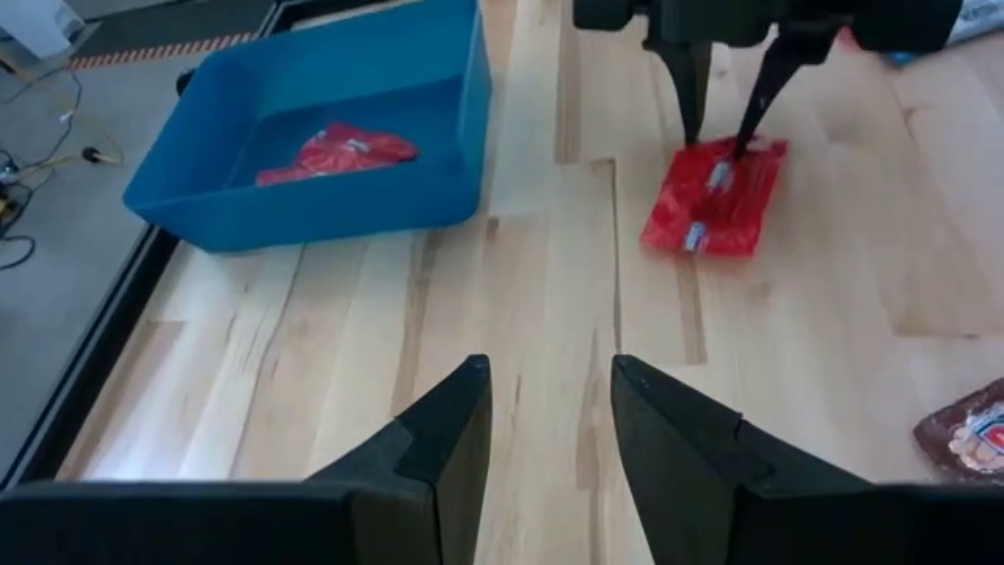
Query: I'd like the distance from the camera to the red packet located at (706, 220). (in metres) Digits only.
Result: 0.302
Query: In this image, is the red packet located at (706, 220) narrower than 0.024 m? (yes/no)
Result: no
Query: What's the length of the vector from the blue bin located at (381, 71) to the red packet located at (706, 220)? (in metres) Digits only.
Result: 0.311
